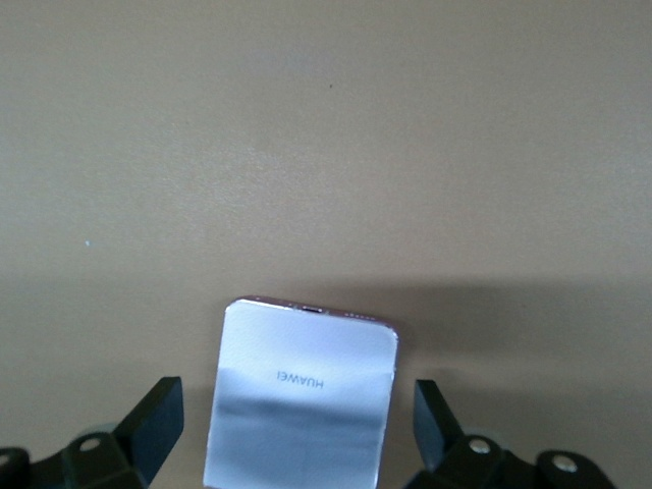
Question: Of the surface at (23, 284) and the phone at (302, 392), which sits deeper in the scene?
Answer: My answer is the surface at (23, 284).

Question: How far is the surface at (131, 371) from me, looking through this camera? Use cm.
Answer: Close to 18.7 cm.

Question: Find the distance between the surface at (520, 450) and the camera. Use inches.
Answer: That's 6.8 in.

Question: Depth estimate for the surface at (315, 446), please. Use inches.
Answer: I'd say 6.4 in.

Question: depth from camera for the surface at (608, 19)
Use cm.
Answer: Somewhere near 16.8 cm.

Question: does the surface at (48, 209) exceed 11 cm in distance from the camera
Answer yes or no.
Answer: Yes.

